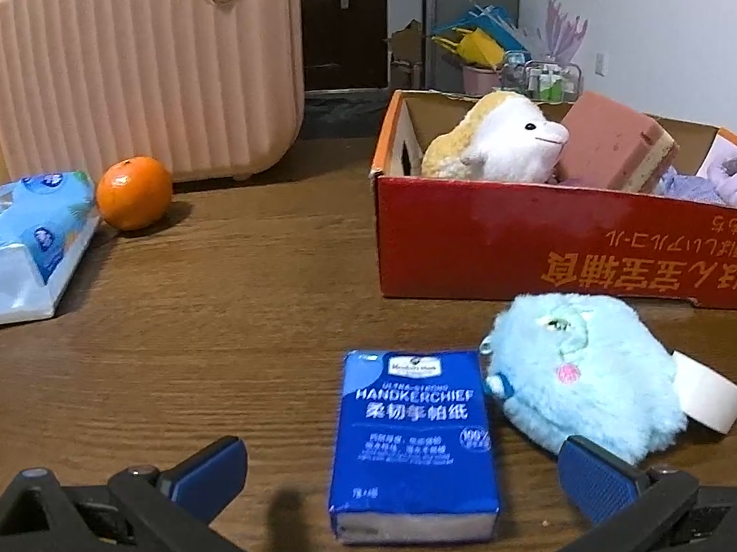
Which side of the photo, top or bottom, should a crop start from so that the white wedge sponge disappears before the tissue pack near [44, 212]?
bottom

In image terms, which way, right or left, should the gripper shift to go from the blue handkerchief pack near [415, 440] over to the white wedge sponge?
right

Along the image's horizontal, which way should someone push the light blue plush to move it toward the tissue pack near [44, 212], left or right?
left

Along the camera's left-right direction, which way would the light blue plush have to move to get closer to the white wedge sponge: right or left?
right

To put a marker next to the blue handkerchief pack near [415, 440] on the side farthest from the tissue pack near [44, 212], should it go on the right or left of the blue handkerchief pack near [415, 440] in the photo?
right

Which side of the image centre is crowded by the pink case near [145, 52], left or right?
left

